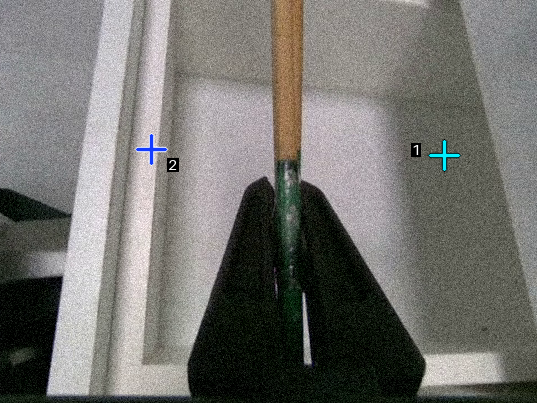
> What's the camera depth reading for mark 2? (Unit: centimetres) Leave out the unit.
24.8
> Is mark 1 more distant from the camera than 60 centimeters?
no
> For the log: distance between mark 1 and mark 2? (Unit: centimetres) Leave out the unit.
36.0
